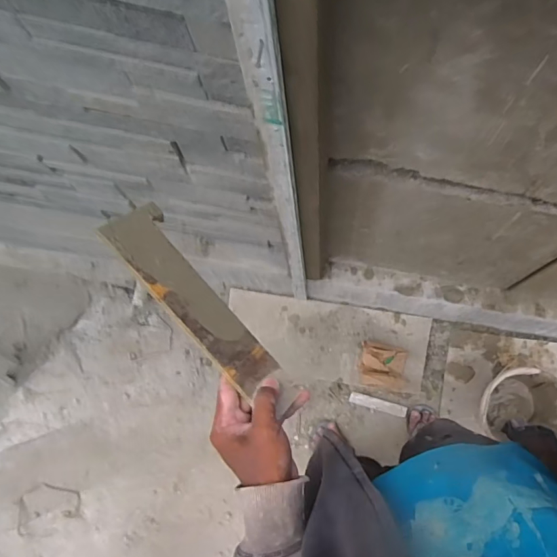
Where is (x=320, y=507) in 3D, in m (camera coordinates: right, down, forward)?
(0.042, 0.227, 0.398)

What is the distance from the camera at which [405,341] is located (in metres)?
1.241

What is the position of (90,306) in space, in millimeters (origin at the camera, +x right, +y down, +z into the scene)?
(-518, 102, 1403)

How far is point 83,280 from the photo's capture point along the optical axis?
138.9cm

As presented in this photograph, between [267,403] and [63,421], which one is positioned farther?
[63,421]

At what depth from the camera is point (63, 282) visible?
55.20 inches

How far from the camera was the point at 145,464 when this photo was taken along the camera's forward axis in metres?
1.251

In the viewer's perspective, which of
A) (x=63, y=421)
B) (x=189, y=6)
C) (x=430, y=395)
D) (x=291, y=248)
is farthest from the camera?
(x=63, y=421)

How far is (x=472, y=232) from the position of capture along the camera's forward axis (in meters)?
0.812

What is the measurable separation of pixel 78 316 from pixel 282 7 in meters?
1.205

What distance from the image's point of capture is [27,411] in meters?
1.360

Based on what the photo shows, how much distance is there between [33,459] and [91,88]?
1.072 m

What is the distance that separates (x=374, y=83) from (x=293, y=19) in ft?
0.456

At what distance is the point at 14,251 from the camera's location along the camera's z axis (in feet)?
4.647

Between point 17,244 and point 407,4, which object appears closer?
point 407,4

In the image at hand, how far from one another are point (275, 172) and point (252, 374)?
0.299 meters

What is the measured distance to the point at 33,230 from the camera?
128.8 centimetres

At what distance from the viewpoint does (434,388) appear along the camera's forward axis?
1.220m

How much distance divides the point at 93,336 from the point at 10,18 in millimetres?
917

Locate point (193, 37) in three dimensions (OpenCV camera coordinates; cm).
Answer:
(-8.2, -26.1, 57.5)

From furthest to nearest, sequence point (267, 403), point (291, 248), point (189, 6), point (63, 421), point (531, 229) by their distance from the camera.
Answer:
point (63, 421) > point (291, 248) > point (531, 229) > point (189, 6) > point (267, 403)

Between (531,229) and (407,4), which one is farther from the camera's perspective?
(531,229)

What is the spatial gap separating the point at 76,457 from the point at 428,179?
1216mm
